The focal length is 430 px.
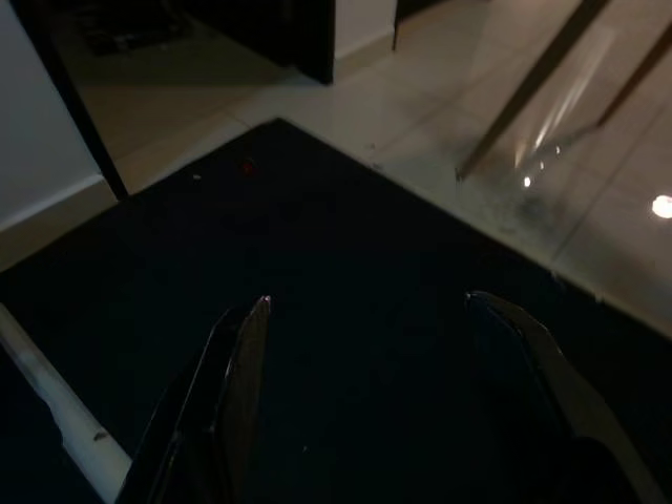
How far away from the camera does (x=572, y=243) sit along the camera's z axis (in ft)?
3.436

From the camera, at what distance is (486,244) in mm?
1026

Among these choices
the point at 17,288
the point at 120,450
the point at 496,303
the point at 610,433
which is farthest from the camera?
the point at 17,288

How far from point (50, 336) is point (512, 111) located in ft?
3.627

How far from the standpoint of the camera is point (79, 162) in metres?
0.961

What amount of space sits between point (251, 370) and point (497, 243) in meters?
1.026

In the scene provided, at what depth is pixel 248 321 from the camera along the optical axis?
0.091 m

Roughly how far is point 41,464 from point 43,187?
0.563 metres

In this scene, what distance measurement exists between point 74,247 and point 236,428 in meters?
1.059

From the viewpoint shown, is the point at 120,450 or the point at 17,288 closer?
the point at 120,450

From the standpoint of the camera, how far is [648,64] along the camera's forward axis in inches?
45.67

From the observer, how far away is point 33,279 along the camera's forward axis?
0.909 meters

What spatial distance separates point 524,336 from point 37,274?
108.2 centimetres

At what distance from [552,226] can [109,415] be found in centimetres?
106.9

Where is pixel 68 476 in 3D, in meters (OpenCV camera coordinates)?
(-0.442, 0.378, 0.701)

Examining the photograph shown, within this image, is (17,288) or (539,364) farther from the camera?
(17,288)

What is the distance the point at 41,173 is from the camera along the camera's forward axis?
915 millimetres

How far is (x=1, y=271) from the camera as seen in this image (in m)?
0.921

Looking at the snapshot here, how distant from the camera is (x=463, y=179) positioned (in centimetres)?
117.7

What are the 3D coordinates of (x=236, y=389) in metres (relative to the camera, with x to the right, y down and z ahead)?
(-0.018, 0.026, 0.079)

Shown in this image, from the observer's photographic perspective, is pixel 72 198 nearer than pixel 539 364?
No

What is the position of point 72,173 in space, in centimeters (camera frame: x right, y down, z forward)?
(-59.9, -16.7, 96.4)

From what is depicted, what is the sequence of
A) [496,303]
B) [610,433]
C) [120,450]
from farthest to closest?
[120,450], [496,303], [610,433]
